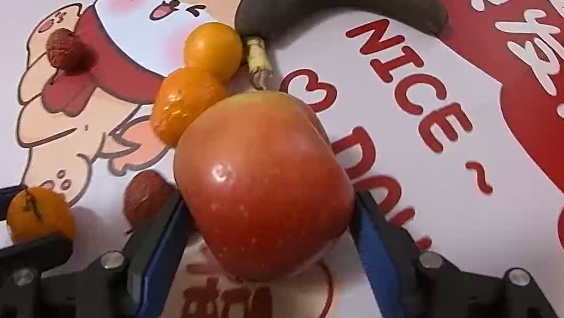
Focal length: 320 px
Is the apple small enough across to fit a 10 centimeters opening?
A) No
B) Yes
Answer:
B) Yes
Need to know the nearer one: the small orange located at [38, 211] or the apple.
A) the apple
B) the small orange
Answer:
A) the apple
